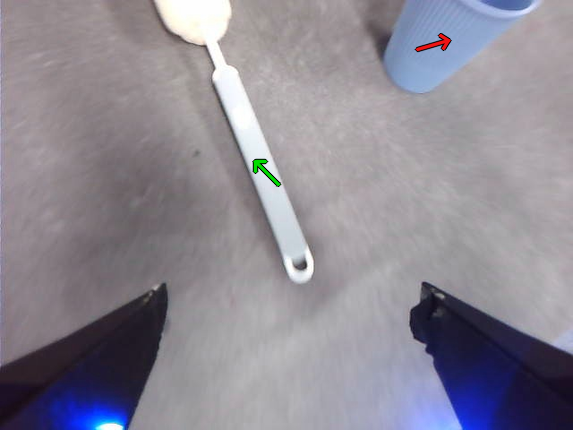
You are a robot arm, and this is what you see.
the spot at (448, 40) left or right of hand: right
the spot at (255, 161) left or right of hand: left
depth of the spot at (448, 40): 29.4 centimetres
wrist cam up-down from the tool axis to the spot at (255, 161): up: 0.5 centimetres
